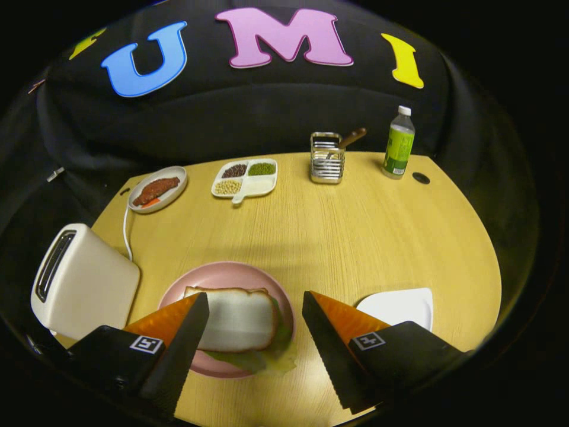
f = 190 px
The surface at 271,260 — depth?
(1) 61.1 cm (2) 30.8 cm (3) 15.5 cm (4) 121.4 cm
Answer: 2
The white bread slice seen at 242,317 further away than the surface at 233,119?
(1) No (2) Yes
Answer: 1
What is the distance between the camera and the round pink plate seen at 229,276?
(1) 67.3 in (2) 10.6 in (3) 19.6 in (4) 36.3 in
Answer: 2
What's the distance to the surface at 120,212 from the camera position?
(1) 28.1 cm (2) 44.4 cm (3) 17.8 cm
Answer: 2
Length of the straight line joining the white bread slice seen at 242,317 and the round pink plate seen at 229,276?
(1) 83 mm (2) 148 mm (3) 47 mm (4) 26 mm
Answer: 1
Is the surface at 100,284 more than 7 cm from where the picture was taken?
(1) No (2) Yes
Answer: 2
